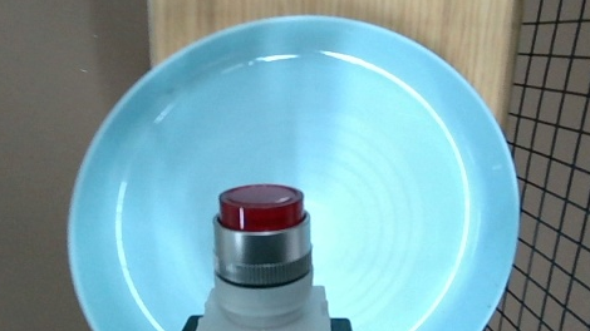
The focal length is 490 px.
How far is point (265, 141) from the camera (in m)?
0.202
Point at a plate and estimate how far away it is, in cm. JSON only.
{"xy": [338, 109], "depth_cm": 20.1}
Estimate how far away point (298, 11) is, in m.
0.191
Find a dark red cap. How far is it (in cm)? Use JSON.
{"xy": [260, 207], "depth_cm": 12.7}
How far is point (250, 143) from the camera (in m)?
0.201
